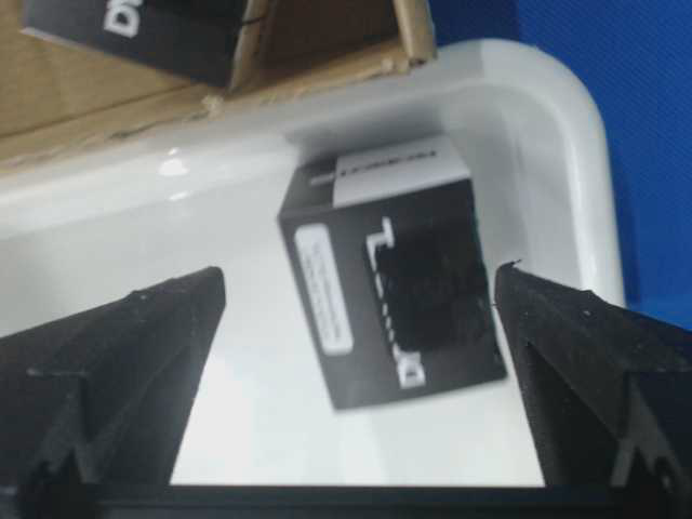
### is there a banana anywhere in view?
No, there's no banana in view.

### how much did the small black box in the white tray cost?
I can't tell what it cost from a photo.

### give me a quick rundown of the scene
A small black box with white lettering sits in a white tray, between two dark gripper fingers. Brown cardboard with another black item on it is at the top left, and there's a blue surface on the right.

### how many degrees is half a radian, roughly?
Half a radian is about 28.6 degrees.

### 38 centimeters — is the box at 390,281 closer than that to the camera?
Yes

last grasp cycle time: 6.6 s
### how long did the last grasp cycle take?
The last grasp cycle took 6.6 s.

